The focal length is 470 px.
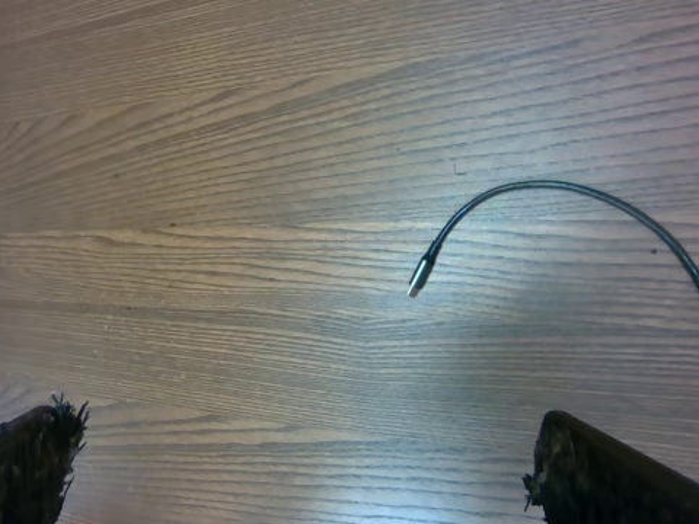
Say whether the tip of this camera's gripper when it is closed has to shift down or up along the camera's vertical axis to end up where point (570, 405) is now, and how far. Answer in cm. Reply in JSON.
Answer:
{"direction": "down", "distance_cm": 6.1}

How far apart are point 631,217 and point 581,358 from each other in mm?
97

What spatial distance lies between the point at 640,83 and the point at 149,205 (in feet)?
1.286

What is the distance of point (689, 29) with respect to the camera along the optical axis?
310 mm

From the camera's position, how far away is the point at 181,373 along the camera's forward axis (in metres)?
0.412

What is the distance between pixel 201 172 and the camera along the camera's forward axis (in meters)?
0.409

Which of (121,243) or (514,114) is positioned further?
(121,243)

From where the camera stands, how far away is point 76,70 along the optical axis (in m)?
0.453

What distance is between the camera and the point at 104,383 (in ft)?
1.433

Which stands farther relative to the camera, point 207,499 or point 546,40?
point 207,499

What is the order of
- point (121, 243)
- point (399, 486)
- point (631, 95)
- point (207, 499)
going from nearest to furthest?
point (631, 95) < point (399, 486) < point (207, 499) < point (121, 243)

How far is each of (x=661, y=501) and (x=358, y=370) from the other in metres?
0.306

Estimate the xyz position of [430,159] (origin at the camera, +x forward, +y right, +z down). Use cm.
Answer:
(35.3, 5.9, -7.5)

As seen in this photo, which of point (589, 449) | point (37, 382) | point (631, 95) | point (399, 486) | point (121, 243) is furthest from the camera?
point (37, 382)

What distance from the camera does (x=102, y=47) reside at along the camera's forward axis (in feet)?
1.454

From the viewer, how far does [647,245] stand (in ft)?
1.032

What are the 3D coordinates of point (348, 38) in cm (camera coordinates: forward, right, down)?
(37.2, -0.1, -17.6)

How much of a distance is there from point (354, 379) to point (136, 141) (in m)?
0.296

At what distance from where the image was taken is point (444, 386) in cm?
34.8

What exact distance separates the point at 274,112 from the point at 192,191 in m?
0.101

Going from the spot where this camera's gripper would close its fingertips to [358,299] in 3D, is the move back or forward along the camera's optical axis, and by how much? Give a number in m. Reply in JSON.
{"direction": "forward", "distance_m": 0.272}

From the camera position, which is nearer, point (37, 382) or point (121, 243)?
point (121, 243)

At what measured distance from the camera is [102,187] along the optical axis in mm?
441

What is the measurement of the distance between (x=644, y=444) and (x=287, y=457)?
0.250 meters

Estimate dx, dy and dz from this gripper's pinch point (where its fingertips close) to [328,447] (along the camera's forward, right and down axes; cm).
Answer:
(27.8, -0.9, 11.2)

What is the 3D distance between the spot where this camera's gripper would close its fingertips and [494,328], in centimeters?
26.8

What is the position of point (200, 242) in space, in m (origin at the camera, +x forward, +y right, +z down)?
(0.408, -0.132, -0.017)
